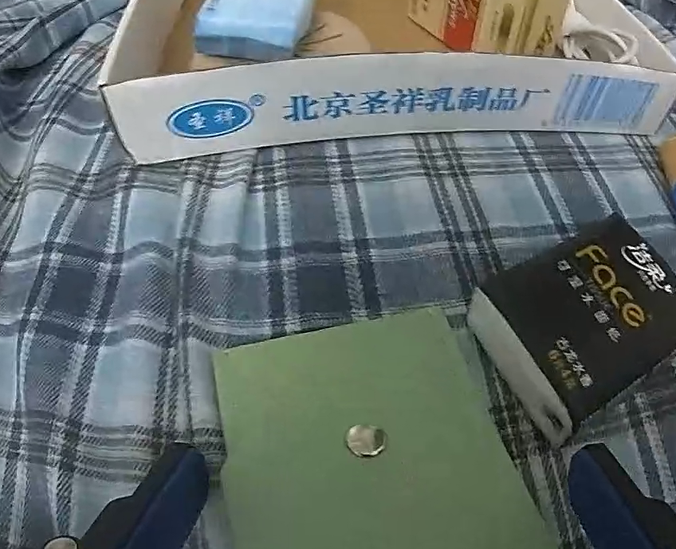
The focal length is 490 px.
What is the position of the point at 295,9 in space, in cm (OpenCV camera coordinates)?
(-1.9, -10.7, 17.8)

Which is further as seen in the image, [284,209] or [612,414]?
[284,209]

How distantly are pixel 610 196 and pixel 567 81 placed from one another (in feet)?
0.163

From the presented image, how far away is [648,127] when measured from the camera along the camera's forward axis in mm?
190

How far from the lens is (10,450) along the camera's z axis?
118 mm

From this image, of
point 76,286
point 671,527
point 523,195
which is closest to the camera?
point 671,527

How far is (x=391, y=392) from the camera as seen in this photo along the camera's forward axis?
0.122 metres

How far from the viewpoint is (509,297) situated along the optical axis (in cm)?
12.6

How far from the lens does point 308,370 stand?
12.7 centimetres

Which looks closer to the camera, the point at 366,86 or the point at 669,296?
the point at 669,296

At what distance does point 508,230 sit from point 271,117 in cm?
9.3

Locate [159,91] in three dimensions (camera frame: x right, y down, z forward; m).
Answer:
(-0.062, -0.063, 0.151)

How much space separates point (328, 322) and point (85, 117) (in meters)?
0.161

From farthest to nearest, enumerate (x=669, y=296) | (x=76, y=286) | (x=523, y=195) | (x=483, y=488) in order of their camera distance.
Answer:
(x=523, y=195) → (x=76, y=286) → (x=669, y=296) → (x=483, y=488)

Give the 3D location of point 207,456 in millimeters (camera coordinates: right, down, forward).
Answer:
(-35, 47, 120)

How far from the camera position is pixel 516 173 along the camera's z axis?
0.180 metres

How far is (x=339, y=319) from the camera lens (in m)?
0.145

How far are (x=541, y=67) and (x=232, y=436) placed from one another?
16.2 centimetres

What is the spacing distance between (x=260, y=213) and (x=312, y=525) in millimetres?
105

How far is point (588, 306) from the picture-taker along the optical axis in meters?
0.122

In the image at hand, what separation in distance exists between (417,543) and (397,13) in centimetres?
25.8

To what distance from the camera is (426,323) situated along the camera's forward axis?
138mm

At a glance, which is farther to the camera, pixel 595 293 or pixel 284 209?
pixel 284 209
